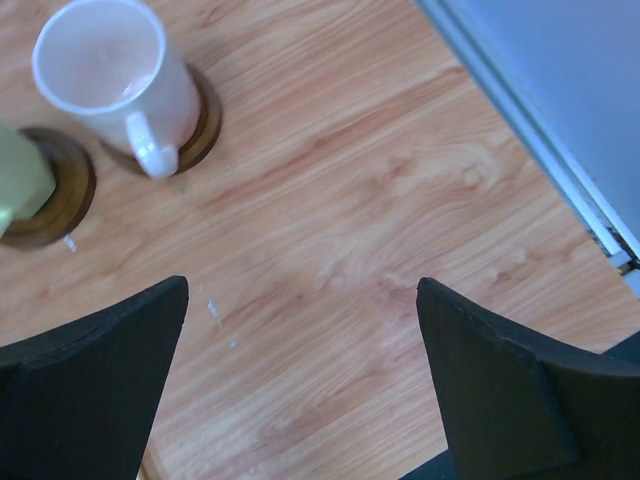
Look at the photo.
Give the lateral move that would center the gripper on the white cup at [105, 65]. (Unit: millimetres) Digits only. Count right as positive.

-156

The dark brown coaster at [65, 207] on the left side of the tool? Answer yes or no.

yes

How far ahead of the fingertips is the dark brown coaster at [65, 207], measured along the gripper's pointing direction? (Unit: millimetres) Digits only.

147

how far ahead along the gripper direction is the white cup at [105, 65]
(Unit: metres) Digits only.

0.209

